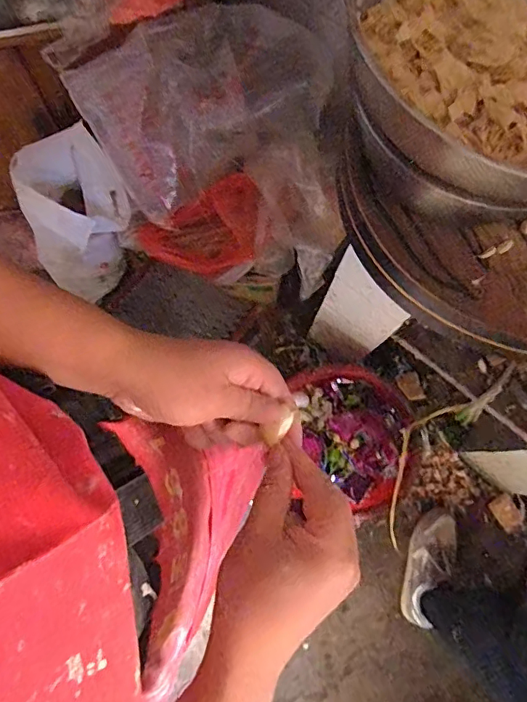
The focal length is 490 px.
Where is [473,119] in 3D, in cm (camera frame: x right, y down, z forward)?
(17.4, -19.4, 40.1)

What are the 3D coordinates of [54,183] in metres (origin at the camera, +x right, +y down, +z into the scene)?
(-0.500, -0.403, 1.127)

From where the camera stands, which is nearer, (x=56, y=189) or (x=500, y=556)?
(x=56, y=189)

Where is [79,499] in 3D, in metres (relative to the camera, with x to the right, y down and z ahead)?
(-0.080, 0.064, 0.217)

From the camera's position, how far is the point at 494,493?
1407 mm

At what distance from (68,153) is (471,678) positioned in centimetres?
159.1

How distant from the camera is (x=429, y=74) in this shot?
41.6 centimetres

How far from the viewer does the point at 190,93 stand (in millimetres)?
1045

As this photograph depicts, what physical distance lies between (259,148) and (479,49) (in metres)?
0.774

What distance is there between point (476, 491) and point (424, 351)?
58.5 centimetres

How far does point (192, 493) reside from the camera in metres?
0.373

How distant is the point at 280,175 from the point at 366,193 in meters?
0.567

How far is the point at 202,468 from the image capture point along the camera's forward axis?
40.5 centimetres

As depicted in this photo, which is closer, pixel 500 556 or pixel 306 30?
pixel 306 30

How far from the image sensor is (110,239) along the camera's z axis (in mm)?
1140

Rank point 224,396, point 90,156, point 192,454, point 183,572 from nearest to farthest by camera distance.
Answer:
point 224,396
point 183,572
point 192,454
point 90,156

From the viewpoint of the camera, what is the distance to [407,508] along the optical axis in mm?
1361

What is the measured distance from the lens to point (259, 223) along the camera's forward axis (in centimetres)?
113.8

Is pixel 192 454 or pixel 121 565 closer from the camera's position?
pixel 121 565

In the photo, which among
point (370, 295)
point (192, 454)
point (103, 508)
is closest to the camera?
point (103, 508)

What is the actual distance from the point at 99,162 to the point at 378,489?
983 millimetres

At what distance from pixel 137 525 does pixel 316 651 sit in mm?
1275

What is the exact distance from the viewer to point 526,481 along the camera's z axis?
1205 mm
